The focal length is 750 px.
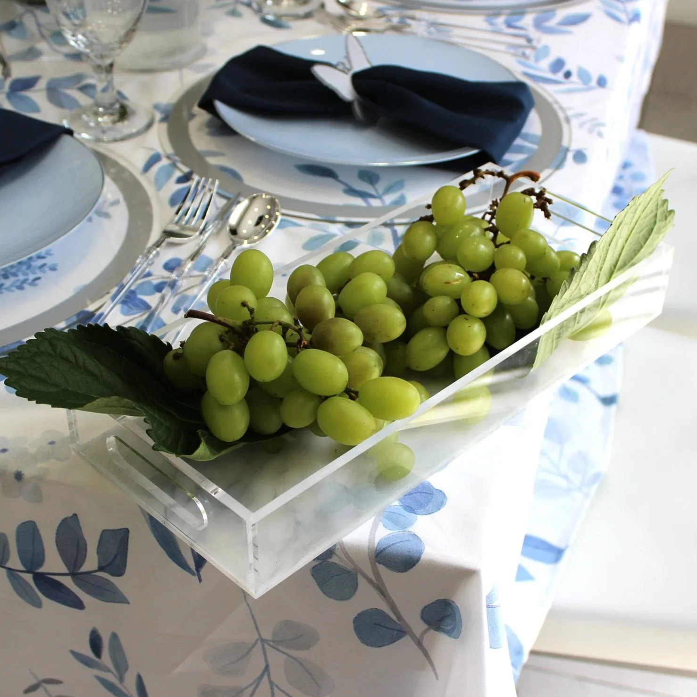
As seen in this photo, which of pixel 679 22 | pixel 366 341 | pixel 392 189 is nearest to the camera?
pixel 366 341

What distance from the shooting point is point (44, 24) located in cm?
101

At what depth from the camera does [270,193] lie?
722 mm

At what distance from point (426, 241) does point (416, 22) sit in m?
0.70

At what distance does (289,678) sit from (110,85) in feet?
2.13

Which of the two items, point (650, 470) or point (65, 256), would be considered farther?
point (650, 470)

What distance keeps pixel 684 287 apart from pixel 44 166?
33.0 inches

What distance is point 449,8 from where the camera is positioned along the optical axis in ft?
3.72

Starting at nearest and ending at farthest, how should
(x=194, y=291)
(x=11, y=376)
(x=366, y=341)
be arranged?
(x=11, y=376) → (x=366, y=341) → (x=194, y=291)

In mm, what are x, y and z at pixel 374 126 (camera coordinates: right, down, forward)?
(28, -236, 795)

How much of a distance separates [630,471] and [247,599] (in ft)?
1.68

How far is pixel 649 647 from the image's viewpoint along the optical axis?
694mm

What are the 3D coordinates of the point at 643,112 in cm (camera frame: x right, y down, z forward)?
(104, -84, 264)

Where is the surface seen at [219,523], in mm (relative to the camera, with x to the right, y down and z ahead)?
(-68, 92, 394)

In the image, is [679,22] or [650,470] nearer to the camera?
[650,470]

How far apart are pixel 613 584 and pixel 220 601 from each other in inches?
16.6

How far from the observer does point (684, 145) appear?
1363mm

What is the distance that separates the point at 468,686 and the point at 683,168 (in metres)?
1.10

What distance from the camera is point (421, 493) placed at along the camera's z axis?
0.45 m

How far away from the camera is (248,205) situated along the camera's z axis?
682 millimetres

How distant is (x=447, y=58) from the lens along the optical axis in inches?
36.2

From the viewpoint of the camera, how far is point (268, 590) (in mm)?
416

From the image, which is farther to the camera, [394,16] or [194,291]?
[394,16]
